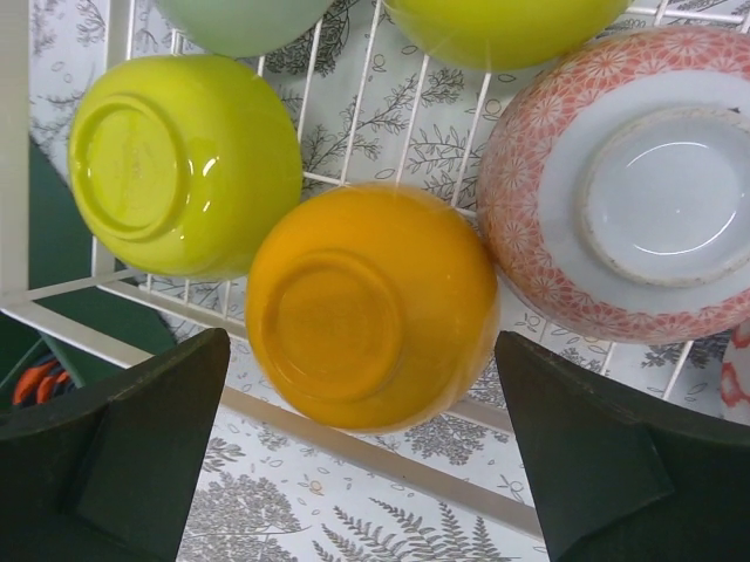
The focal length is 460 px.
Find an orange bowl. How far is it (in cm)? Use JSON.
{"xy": [369, 310], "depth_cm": 15.2}
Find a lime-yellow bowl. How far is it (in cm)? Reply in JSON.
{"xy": [183, 163], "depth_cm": 17.9}
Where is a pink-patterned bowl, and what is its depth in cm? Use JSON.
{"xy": [632, 212], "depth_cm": 13.0}
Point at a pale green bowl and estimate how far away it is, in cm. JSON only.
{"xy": [241, 18], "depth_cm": 18.7}
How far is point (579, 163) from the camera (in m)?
0.138
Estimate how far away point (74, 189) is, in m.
0.199
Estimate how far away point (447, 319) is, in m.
0.152
